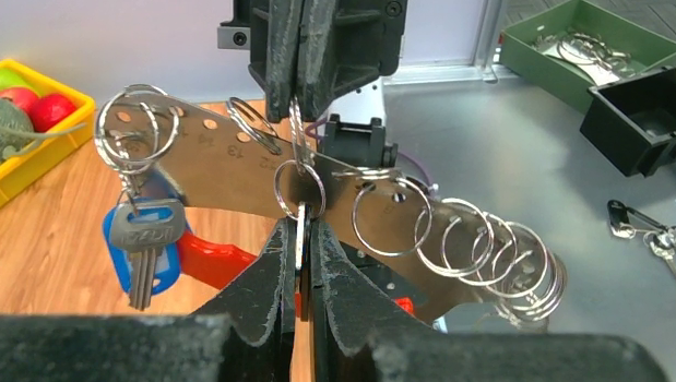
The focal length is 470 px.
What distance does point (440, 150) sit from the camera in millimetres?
715

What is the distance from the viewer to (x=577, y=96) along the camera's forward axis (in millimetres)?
748

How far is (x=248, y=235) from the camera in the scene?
24.34 inches

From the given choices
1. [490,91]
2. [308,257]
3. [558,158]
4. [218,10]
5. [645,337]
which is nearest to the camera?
[308,257]

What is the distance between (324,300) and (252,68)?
0.121 metres

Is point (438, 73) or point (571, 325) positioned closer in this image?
point (571, 325)

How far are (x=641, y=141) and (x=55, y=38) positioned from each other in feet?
2.933

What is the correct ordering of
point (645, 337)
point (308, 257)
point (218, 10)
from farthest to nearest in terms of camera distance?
point (218, 10) → point (645, 337) → point (308, 257)

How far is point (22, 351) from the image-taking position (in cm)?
3.0

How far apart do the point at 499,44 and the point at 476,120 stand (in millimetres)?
170

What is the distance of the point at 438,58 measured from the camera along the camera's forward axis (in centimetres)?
84.3

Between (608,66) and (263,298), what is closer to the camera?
(263,298)

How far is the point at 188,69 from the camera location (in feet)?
2.704

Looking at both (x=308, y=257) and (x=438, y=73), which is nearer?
(x=308, y=257)

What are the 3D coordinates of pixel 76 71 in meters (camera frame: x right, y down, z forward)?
(-0.467, -0.214, 0.804)

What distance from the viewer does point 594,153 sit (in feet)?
2.311

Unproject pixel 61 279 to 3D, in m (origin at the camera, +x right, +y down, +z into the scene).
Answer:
(-0.349, 0.112, 0.574)

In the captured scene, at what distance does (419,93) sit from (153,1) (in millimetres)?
460

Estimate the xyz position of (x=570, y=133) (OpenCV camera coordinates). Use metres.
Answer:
(0.351, -0.087, 0.732)

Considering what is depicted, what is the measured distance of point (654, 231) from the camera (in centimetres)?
60.9

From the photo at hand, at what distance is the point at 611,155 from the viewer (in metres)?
0.686

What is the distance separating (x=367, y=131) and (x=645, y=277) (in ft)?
1.224

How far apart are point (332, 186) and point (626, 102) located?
0.713 metres
